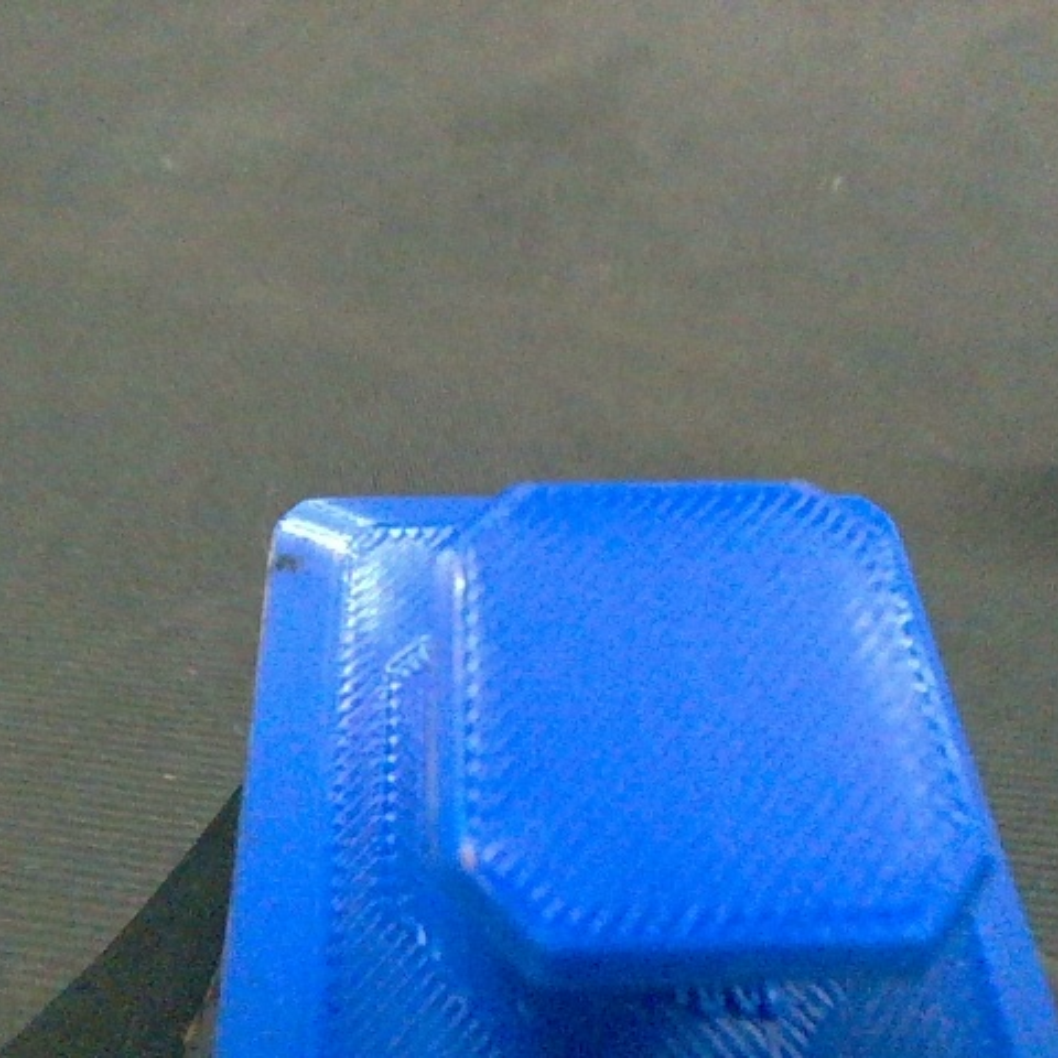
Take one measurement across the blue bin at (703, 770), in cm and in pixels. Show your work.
Physical size ≈ 4.9 cm
Edges: (250, 770), (973, 770)
Size in pixels = 973 − 250 = 723 px
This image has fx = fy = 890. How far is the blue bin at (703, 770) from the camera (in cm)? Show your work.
Depth = focal length × physical size / size in pixels = 890 × 4.9 / 723 = 6.0 cm
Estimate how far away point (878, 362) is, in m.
0.308
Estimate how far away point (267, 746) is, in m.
0.065
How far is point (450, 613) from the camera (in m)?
0.060
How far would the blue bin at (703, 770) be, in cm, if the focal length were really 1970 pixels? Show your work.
Depth = focal length × physical size / size in pixels = 1970 × 4.9 / 723 = 13.4 cm
